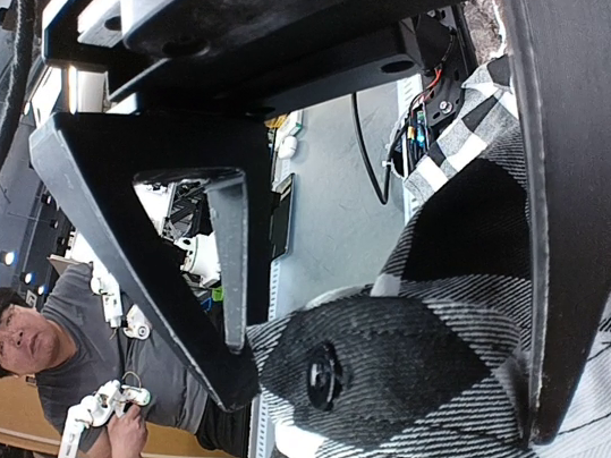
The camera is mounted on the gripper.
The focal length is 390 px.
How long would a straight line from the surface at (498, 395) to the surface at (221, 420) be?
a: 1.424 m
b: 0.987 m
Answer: b: 0.987 m
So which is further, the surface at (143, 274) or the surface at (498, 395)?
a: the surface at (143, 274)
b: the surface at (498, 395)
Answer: a: the surface at (143, 274)
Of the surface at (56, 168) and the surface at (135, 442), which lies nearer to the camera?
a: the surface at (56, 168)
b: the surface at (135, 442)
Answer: a: the surface at (56, 168)
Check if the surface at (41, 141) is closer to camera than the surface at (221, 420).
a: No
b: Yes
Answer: b: Yes
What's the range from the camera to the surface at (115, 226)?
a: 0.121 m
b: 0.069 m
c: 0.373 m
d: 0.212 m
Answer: b: 0.069 m
